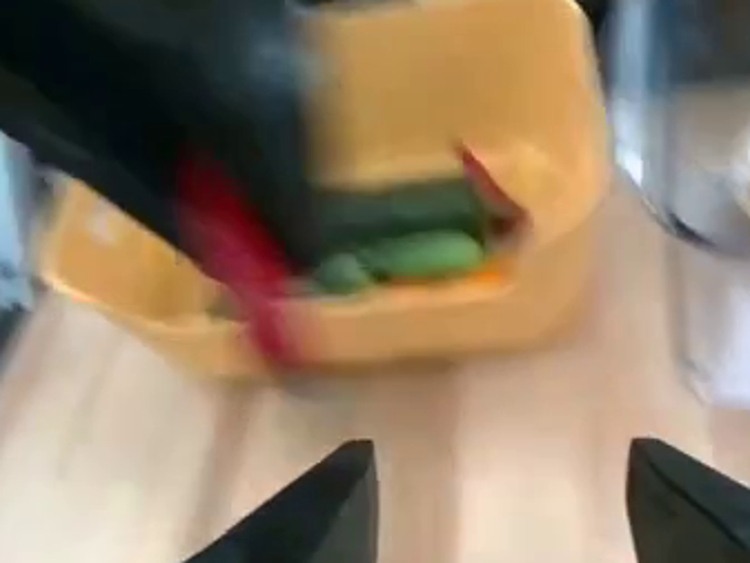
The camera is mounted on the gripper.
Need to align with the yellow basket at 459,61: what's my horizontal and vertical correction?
0.1 cm to the left; 6.4 cm up.

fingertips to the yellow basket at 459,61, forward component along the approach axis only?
25.0 cm.

